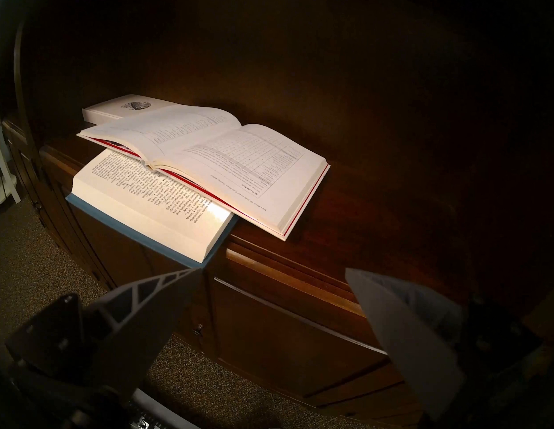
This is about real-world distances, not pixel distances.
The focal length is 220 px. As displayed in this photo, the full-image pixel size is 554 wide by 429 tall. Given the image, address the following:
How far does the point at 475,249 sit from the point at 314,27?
0.441 metres

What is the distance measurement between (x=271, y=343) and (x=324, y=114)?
0.437m

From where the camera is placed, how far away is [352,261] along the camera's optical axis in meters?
0.257

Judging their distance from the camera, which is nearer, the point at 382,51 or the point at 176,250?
the point at 176,250

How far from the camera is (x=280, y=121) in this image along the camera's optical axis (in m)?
0.442

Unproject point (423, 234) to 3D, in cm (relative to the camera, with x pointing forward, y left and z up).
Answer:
(31.5, -22.7, -3.1)

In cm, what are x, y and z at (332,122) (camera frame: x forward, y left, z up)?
(40.2, -10.7, 17.7)

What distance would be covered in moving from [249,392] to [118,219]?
2.639 ft

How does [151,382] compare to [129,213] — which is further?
[151,382]

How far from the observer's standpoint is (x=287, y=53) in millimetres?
359

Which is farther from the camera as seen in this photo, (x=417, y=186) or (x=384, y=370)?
(x=417, y=186)

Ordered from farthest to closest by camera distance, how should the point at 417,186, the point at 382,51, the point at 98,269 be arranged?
the point at 98,269 > the point at 417,186 > the point at 382,51

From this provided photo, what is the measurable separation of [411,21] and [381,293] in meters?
0.400

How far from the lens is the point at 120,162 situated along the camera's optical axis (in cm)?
28.1

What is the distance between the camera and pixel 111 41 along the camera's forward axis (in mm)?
421

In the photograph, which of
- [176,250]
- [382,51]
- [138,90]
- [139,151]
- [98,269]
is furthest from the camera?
[98,269]

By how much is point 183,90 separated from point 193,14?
170 millimetres

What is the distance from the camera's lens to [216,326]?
433 millimetres

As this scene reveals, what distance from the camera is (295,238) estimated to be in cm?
27.0

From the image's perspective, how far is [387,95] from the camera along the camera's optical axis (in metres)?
0.337

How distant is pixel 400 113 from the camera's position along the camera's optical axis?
0.345 meters

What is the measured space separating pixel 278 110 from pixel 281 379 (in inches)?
25.48

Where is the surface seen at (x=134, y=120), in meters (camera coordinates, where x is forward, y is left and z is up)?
(0.339, 0.248, 0.163)
